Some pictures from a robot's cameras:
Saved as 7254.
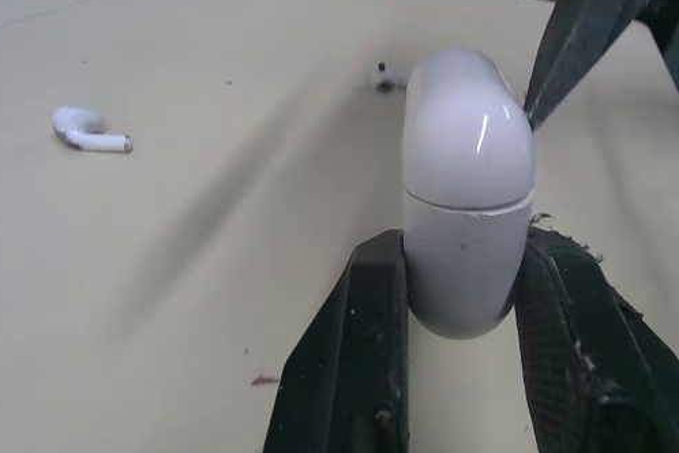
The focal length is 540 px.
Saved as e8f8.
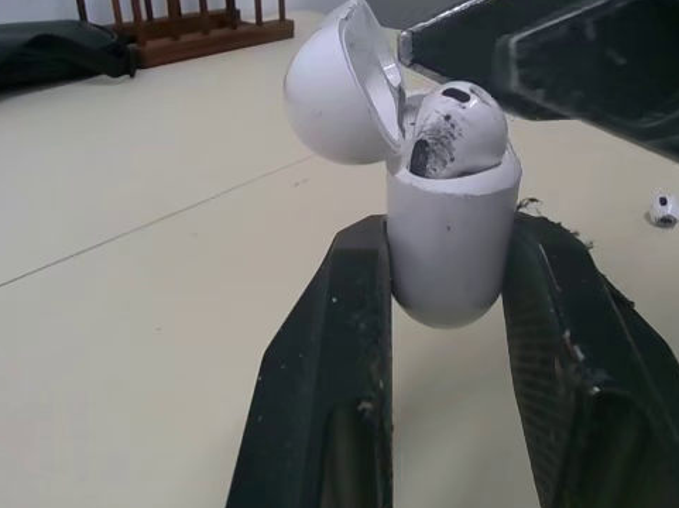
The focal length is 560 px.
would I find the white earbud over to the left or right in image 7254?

left

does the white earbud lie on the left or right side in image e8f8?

right

